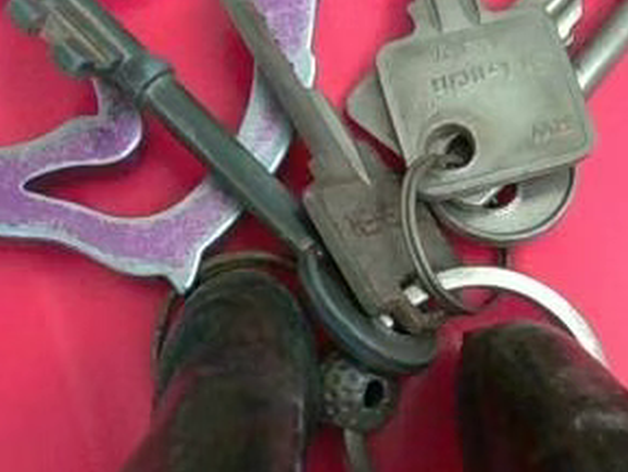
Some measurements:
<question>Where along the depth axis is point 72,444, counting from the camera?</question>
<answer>9.8 cm</answer>
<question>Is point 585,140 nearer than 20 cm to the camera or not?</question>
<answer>Yes</answer>
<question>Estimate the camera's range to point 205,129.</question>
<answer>10.1 cm</answer>
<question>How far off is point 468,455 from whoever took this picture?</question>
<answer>8.3 cm</answer>
